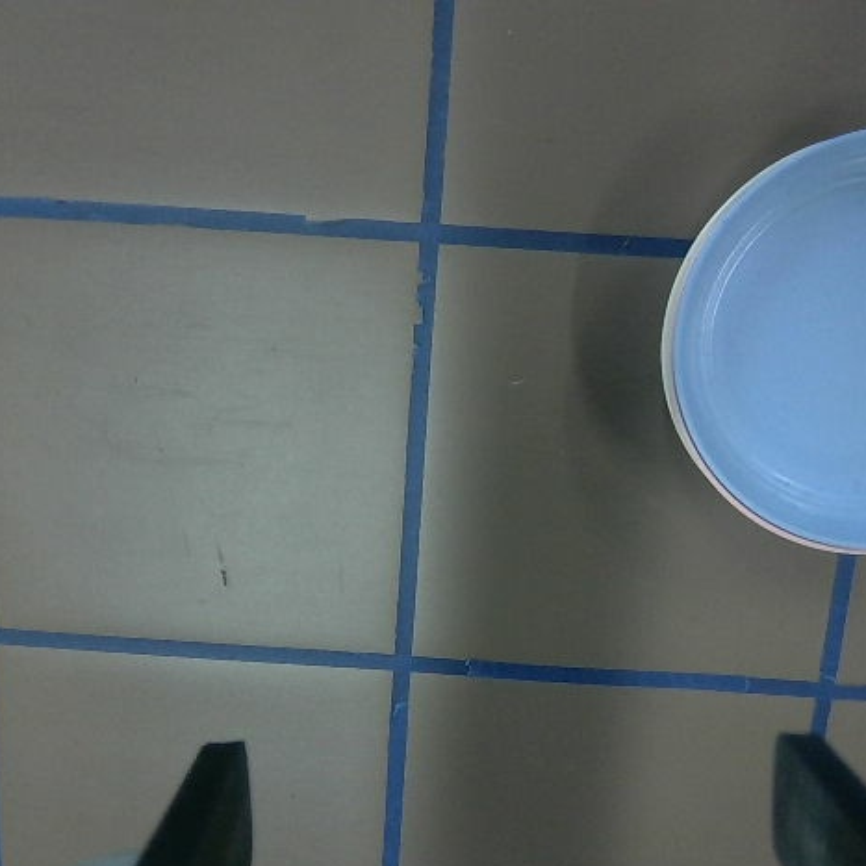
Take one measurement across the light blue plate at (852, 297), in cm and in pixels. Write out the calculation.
True size ≈ 20.4 cm
Edge pixels: (849, 134), (849, 549)
Size in the image = 549 − 134 = 415 px
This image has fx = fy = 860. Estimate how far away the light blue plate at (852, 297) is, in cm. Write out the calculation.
Distance from the camera = focal length × true size / size in the image = 860 × 20.4 / 415 = 42.3 cm
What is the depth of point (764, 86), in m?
0.43
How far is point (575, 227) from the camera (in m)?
0.44
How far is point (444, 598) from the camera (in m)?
0.48
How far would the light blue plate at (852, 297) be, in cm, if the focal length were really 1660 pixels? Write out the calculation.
Distance from the camera = focal length × true size / size in the image = 1660 × 20.4 / 415 = 81.6 cm
